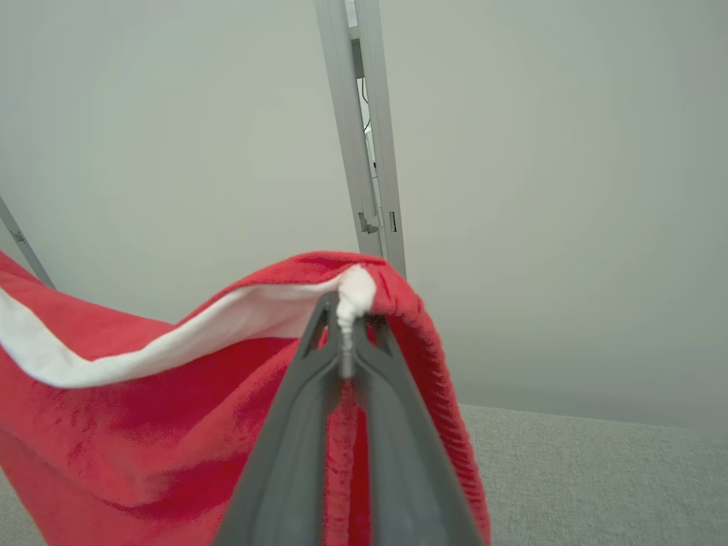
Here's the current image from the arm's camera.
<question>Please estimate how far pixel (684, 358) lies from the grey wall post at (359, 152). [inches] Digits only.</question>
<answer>22.9</answer>
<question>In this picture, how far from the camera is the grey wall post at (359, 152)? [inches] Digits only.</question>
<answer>22.4</answer>
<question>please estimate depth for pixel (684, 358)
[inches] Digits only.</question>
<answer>23.1</answer>
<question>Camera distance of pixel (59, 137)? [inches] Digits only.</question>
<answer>28.1</answer>
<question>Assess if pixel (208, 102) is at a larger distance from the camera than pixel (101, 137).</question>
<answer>Nope.</answer>
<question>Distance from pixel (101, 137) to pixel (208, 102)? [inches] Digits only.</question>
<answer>11.0</answer>
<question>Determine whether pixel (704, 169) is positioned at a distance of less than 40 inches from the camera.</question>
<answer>Yep.</answer>
